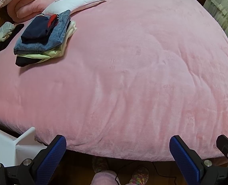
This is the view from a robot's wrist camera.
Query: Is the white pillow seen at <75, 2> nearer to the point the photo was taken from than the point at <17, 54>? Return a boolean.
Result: False
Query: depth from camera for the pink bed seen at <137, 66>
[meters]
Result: Roughly 0.448 meters.
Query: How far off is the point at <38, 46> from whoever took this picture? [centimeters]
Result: Roughly 43.3 centimeters.
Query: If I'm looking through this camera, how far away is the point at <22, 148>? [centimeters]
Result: Roughly 24.1 centimeters.
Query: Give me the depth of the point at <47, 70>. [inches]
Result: Roughly 19.0 inches.
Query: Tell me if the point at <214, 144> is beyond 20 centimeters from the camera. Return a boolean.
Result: True
